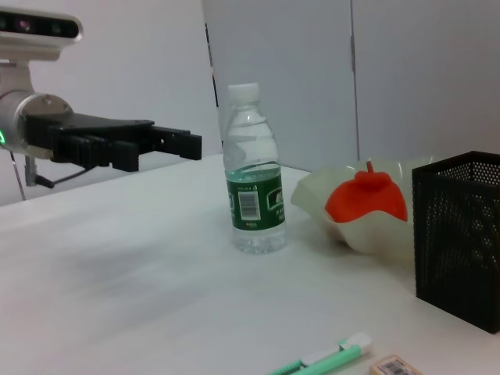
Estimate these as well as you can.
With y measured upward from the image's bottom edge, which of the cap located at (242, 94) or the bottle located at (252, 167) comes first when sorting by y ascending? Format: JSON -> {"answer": "the bottle"}
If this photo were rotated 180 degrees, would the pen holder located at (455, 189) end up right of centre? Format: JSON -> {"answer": "no"}
